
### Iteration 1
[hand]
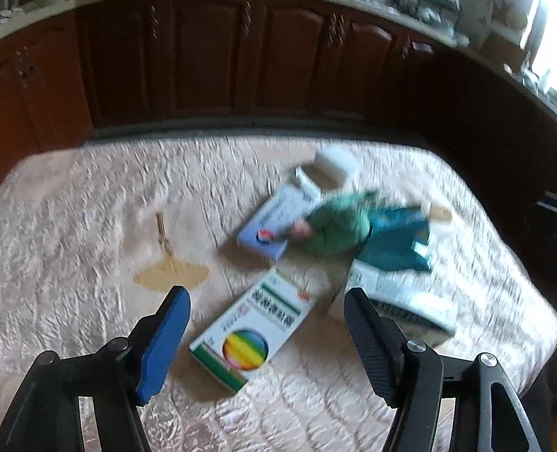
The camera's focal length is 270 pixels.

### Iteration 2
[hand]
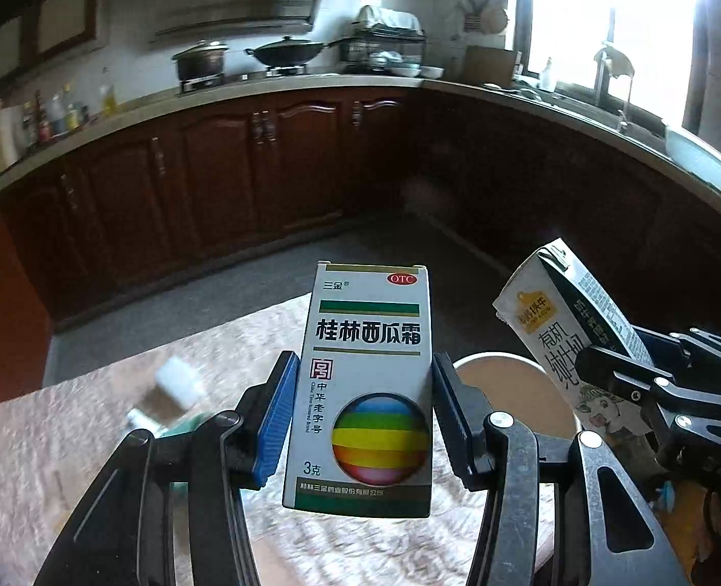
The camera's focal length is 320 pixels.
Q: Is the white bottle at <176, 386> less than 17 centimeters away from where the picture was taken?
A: No.
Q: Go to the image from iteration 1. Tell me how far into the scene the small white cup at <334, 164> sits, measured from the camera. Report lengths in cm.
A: The photo places the small white cup at <334, 164> at a depth of 34.7 centimeters.
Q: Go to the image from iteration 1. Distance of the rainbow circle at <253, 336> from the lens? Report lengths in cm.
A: The camera sees the rainbow circle at <253, 336> at a depth of 19.2 centimeters.
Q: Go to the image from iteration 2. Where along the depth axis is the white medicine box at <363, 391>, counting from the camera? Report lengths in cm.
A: Relative to the camera, the white medicine box at <363, 391> sits at a depth of 10.1 centimeters.
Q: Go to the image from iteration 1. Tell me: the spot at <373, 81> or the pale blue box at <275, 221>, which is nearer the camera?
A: In the depth comparison of the spot at <373, 81> and the pale blue box at <275, 221>, the closer one is the pale blue box at <275, 221>.
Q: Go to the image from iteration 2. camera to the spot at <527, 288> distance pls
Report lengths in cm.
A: The camera is separated from the spot at <527, 288> by 13.5 centimeters.
